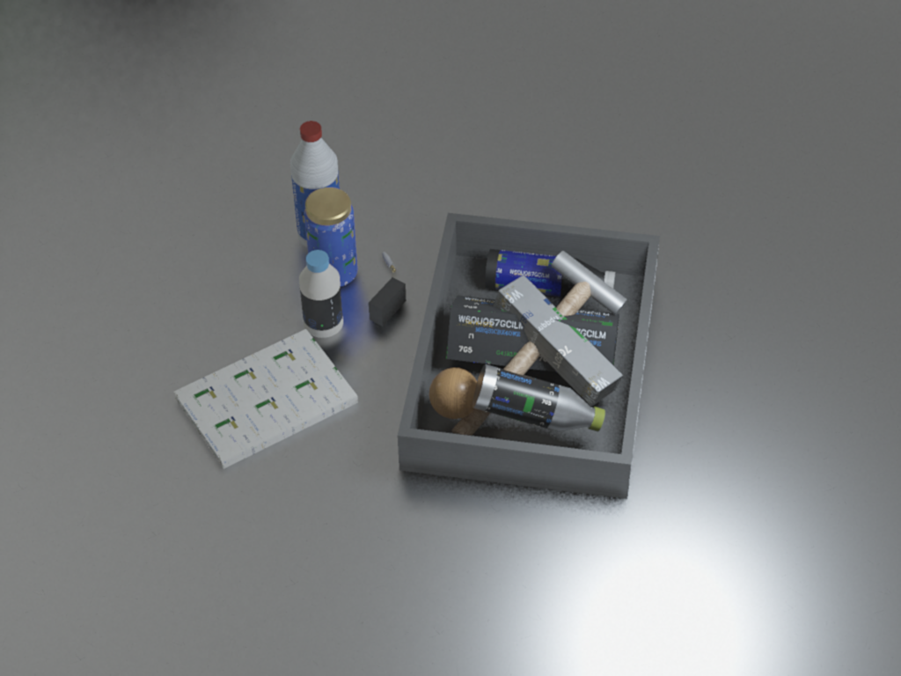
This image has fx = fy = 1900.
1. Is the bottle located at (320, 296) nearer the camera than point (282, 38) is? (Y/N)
Y
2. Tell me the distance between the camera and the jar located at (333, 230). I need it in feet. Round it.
9 feet
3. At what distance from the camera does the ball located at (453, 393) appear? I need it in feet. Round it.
8 feet
